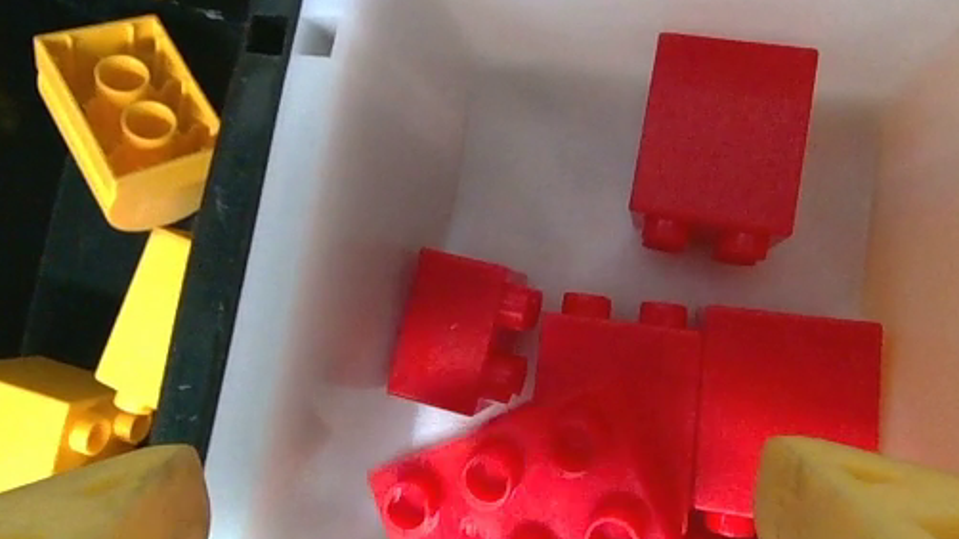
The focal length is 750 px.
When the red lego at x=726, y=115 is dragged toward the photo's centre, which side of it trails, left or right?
Right.
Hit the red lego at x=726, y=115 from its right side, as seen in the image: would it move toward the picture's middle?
Yes.
